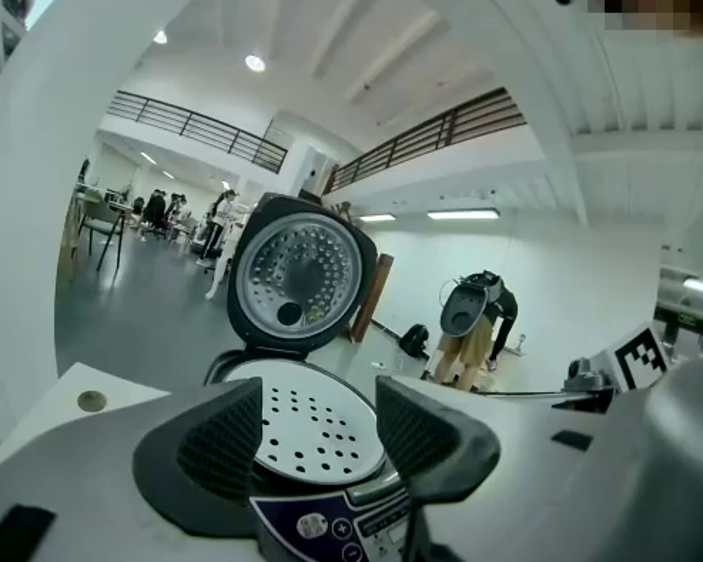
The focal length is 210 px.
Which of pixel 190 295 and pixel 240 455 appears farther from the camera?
pixel 190 295

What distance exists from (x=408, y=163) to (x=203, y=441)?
3.705 metres

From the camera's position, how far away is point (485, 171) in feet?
6.737

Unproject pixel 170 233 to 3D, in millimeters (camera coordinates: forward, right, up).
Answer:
(3727, -4005, 1074)

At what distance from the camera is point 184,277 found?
2.459 metres

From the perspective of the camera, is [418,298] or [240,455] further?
[418,298]

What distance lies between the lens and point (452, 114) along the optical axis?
2.598 meters

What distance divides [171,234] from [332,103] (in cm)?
550.5

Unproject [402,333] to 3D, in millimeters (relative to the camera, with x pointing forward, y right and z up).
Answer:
(3851, 939, -941)

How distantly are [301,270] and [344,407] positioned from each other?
0.801ft

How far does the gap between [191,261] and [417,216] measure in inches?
174.79

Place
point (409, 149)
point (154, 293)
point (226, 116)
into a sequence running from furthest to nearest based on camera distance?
point (226, 116)
point (409, 149)
point (154, 293)

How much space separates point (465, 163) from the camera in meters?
2.209

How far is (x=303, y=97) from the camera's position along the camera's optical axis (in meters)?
4.648

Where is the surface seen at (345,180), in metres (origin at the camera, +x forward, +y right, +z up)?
(5.294, -0.106, 2.624)

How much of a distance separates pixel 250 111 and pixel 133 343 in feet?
19.701

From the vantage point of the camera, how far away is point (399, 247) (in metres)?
4.435

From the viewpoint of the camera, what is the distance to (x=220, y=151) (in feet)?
14.148

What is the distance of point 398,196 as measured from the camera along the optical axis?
3720 mm

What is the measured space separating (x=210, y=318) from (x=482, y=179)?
10.997 feet

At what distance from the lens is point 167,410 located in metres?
0.044

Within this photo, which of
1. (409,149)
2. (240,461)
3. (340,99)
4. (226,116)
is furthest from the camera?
(340,99)

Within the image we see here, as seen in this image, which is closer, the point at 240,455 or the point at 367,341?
the point at 240,455
